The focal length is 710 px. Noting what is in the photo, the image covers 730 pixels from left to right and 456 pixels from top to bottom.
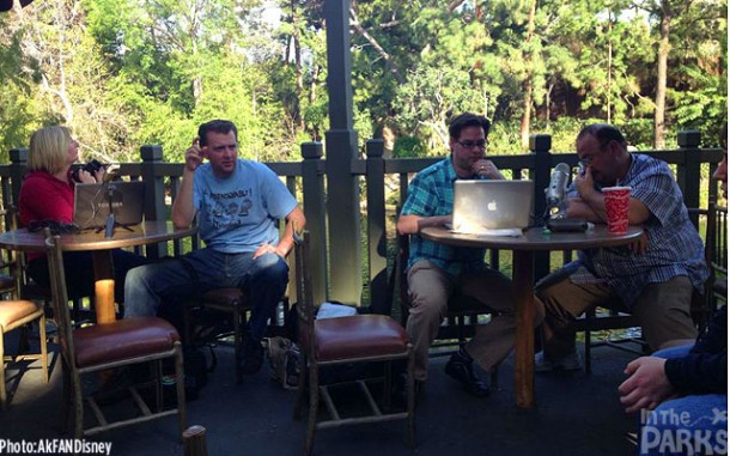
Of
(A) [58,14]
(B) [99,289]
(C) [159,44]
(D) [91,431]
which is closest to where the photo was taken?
(D) [91,431]

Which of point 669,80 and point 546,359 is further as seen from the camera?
point 669,80

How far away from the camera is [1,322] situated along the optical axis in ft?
10.2

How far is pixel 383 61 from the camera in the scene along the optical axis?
26.5 m

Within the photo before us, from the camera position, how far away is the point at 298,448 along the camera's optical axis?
2.72 m

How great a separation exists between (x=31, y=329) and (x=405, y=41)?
77.2ft

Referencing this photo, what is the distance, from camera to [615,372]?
350cm

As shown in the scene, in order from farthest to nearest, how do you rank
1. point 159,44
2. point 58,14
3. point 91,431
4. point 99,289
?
point 159,44, point 58,14, point 99,289, point 91,431

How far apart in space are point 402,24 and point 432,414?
976 inches

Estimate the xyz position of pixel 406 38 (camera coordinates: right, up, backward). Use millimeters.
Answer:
(1537, 7040, -26344)

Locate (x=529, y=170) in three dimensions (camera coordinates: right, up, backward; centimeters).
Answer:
(88, 31, -377)

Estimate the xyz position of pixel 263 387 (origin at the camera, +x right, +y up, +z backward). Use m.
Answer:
(-0.49, -0.77, -3.42)

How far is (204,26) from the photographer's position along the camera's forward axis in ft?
91.2

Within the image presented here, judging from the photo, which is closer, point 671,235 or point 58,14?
point 671,235

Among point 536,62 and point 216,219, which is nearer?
point 216,219

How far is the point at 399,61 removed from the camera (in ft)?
85.2

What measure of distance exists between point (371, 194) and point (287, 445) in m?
1.54

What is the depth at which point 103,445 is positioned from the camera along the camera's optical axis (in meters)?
2.75

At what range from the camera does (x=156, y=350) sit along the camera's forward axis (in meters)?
2.70

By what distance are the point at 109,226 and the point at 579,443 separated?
224 centimetres

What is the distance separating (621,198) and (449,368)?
1134mm

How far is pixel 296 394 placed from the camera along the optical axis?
10.7ft

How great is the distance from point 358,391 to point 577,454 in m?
0.99
